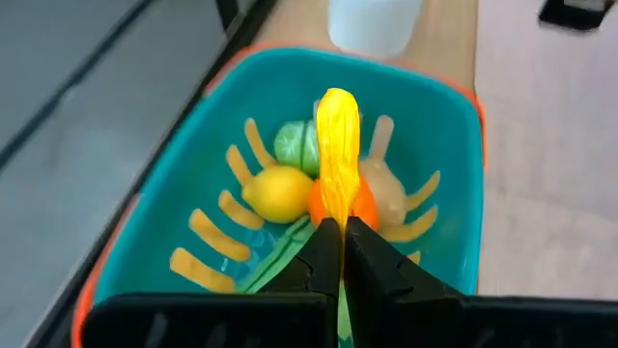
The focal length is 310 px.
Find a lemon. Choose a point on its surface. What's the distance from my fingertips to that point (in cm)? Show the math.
Where the fingertips would meet: at (340, 231), depth ≈ 11.0 cm
Lemon: at (278, 191), depth ≈ 21.9 cm
Forward = object depth - fingertip depth = 21.9 - 11.0 = 10.9 cm
Right of the fingertips ≈ -3.3 cm
Down from the fingertips ≈ -0.9 cm
Distance = sqrt(forward^2 + right^2 + down^2) = sqrt(10.9^2 + (-3.3)^2 + (-0.9)^2) = 11.4 cm
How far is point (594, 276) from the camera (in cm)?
22.8
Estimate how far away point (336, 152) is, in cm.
9.3
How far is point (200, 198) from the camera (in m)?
0.197
